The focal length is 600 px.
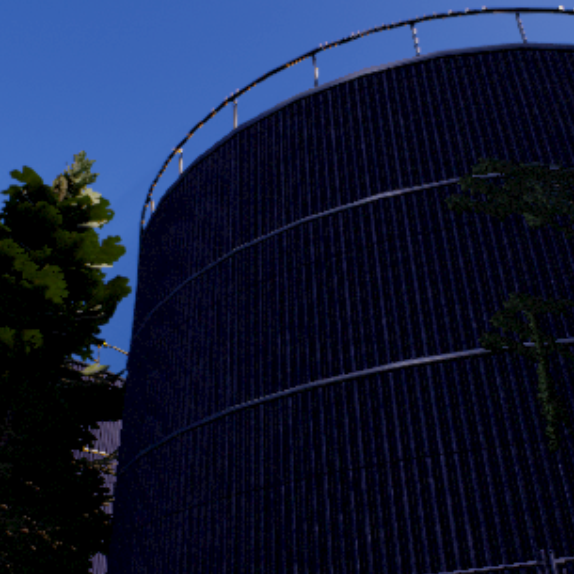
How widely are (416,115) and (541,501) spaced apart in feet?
22.6

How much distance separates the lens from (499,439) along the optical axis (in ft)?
24.9

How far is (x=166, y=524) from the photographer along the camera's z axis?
10.1 metres

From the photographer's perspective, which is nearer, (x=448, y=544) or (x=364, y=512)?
(x=448, y=544)

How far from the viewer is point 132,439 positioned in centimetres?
1257

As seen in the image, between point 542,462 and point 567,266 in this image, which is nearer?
point 542,462

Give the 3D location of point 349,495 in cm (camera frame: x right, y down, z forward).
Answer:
(87, 284, 802)

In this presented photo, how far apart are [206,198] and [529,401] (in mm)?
7939

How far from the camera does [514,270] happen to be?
8.77 meters

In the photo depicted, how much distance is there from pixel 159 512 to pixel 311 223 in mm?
5609

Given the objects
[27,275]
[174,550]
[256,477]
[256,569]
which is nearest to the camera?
[256,569]

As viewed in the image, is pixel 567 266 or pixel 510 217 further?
pixel 510 217

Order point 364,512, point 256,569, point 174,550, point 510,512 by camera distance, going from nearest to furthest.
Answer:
1. point 510,512
2. point 364,512
3. point 256,569
4. point 174,550

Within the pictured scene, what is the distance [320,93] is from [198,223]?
3.61 metres

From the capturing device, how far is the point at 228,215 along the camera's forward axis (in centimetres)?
1209

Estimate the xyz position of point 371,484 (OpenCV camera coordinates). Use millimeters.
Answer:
(1168, 2673, 7943)

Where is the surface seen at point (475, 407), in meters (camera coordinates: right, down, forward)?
(2.58, 1.64, 7.90)

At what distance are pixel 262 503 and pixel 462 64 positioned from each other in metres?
8.51

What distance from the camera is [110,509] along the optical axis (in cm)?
2159

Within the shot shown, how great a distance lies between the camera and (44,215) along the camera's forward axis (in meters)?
17.2

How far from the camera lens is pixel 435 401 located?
812cm

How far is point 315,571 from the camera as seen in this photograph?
7.79 m

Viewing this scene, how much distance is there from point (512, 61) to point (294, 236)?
526 cm
